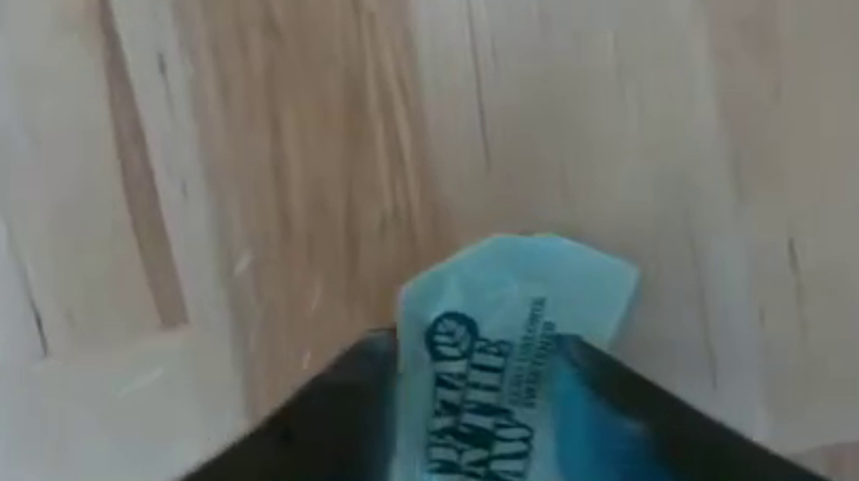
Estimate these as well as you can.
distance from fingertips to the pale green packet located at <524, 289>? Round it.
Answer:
Around 2 cm
